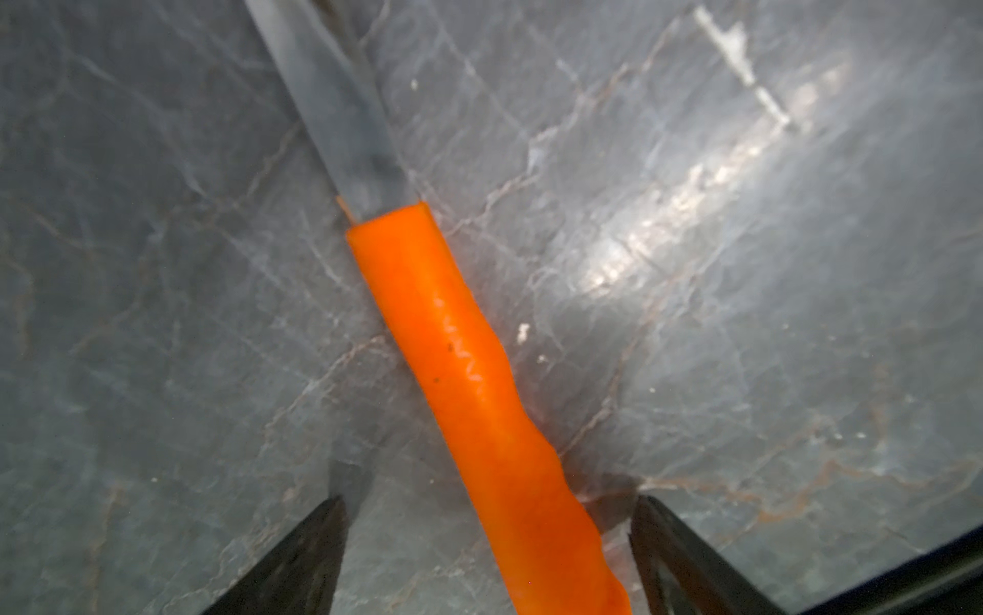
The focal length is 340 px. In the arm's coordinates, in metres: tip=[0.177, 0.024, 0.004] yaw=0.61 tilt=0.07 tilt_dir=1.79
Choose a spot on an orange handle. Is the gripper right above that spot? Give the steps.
Orange handle: pixel (540, 530)
Going straight down, the gripper lands at: (488, 502)
Gap right in the image ≈ 0.011 m
Gap up in the image ≈ 0.012 m, after correcting for the viewing angle (in raw pixels, the point is below the landing spot)
Image right, in the arm's axes = (cos(yaw), sin(yaw)) = (cos(0.61), sin(0.61)) = (0.820, 0.573)
Image up, in the arm's axes = (-sin(yaw), cos(yaw)) = (-0.573, 0.820)
Move = gap right × image right + gap up × image up = 0.011 × (0.820, 0.573) + 0.012 × (-0.573, 0.820) = (0.002, 0.016) m
Goal = tip + move = (0.177, 0.024) + (0.002, 0.016) = (0.179, 0.040) m
Length of the move = √(0.002² + 0.016²) = 0.016 m
Lined up (within 0.02 m)? 0.016 < 0.02, so yes
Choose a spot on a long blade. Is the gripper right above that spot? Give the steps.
Long blade: pixel (312, 45)
Going straight down, the gripper lands at: (488, 502)
Gap right in the image ≈ -0.028 m
Gap up in the image ≈ 0.099 m
Image right, in the arm's axes = (cos(yaw), sin(yaw)) = (cos(0.61), sin(0.61)) = (0.820, 0.573)
Image up, in the arm's axes = (-sin(yaw), cos(yaw)) = (-0.573, 0.820)
Move = gap right × image right + gap up × image up = -0.028 × (0.820, 0.573) + 0.099 × (-0.573, 0.820) = (-0.080, 0.065) m
Goal = tip + move = (0.177, 0.024) + (-0.080, 0.065) = (0.097, 0.089) m
Length of the move = √((-0.080)² + 0.065²) = 0.103 m
Lined up (within 0.02 m)? 0.103 ≥ 0.02, so no
